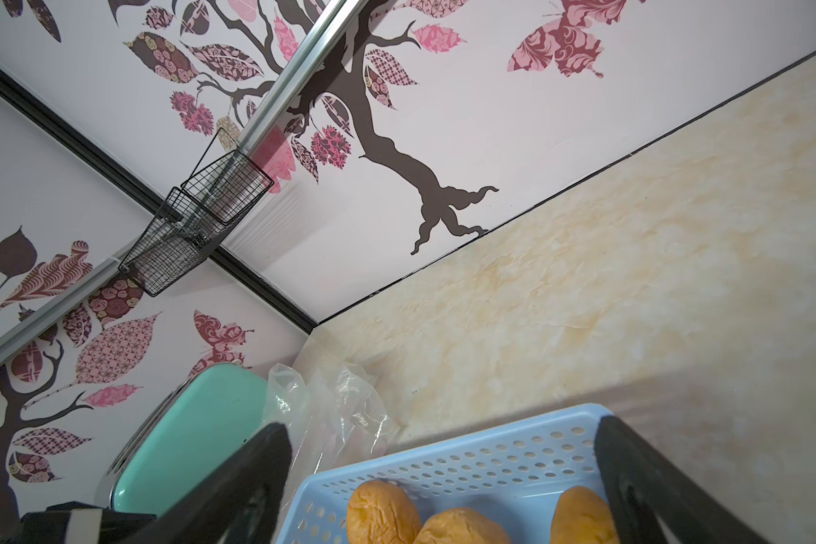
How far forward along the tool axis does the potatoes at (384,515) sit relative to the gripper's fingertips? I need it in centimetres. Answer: 8.6 centimetres
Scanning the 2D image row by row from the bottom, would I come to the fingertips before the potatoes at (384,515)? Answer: no
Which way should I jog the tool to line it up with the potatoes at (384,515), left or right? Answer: left
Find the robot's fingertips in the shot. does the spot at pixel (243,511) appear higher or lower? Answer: lower
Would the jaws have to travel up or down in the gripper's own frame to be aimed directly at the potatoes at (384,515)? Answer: down
